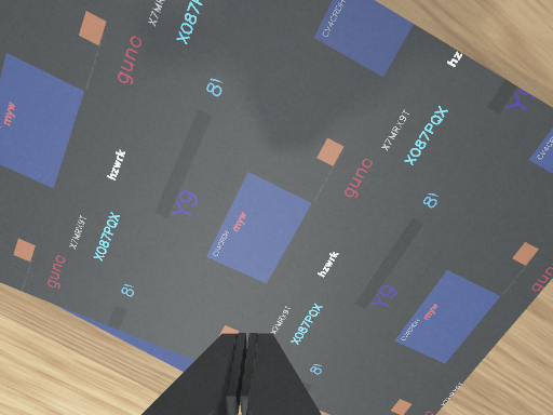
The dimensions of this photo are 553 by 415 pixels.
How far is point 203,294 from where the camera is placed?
0.156 metres

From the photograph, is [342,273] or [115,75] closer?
[115,75]

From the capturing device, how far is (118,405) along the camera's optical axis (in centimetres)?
19.1

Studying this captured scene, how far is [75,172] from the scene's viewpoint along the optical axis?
5.46 inches

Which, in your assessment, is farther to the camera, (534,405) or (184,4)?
(534,405)

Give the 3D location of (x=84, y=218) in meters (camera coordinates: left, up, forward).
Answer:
(0.079, -0.005, 0.145)

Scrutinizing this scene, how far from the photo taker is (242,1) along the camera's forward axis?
0.120 metres

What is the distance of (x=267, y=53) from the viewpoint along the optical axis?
125 mm

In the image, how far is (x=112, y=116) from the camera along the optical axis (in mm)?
132

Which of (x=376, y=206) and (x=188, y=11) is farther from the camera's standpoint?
(x=376, y=206)

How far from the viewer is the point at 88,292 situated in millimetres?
156

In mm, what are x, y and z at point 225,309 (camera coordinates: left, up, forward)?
(23, -46, 159)

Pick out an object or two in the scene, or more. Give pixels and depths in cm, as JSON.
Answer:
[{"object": "book", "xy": [274, 186], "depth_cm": 14.0}]

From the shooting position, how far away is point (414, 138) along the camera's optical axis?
13.4 centimetres

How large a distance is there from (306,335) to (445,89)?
0.119 metres

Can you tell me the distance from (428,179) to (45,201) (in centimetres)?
15.5

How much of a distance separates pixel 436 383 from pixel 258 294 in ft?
0.327
